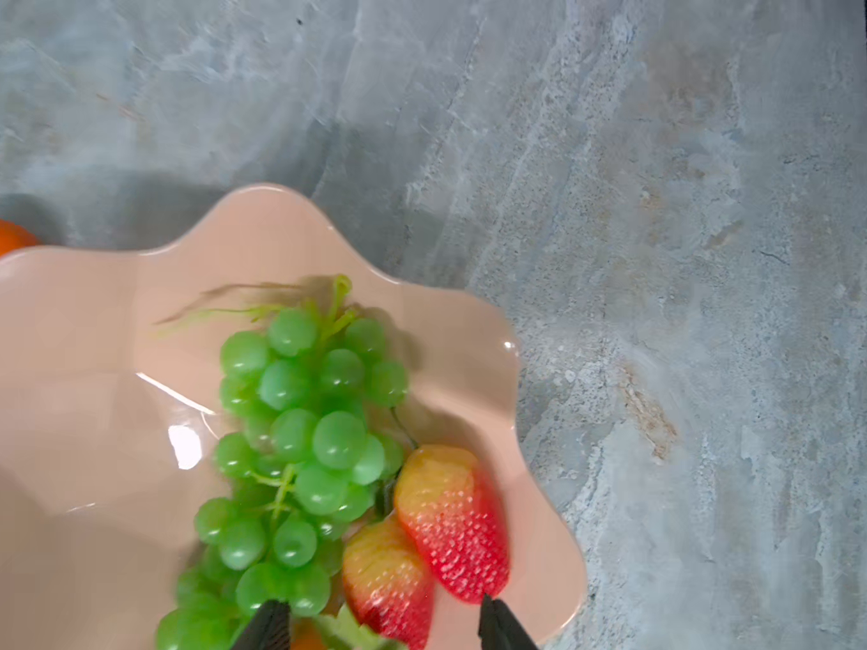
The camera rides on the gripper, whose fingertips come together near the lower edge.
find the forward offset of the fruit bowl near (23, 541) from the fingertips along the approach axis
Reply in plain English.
Depth-wise, along the approach, the fruit bowl near (23, 541) lies in front of the fingers by 2.7 inches.
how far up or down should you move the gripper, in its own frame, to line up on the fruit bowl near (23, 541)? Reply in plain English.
The TCP, moving up or down in the gripper frame to center on the fruit bowl near (23, 541), needs to go 1.9 inches down.
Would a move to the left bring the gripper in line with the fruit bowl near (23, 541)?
Yep
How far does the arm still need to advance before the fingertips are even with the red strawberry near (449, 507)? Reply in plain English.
Depth-wise, along the approach, the red strawberry near (449, 507) lies in front of the fingers by 2.6 inches.
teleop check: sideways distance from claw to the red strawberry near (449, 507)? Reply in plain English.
To line the gripper up with the red strawberry near (449, 507), it needs to move 1.1 inches right.
